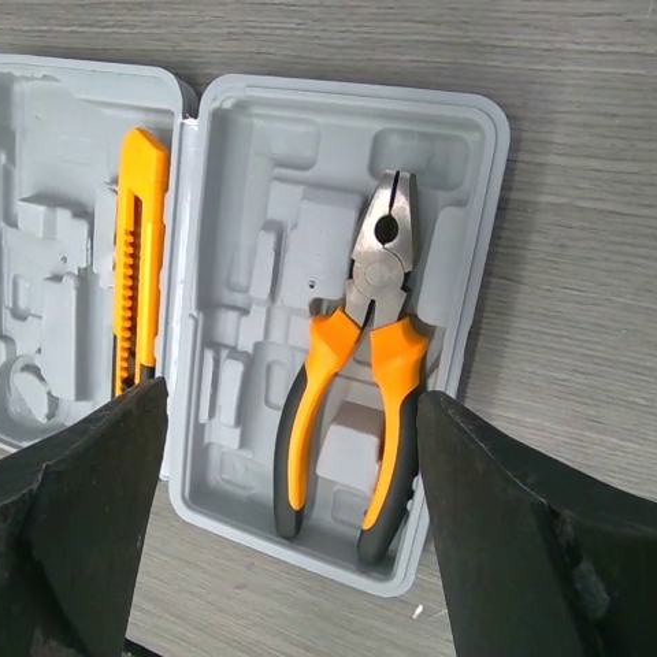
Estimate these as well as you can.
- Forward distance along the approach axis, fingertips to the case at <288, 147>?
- Roughly 13.1 cm.
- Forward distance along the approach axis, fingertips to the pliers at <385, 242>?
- Roughly 8.6 cm.
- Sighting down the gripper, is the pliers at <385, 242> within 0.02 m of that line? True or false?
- False
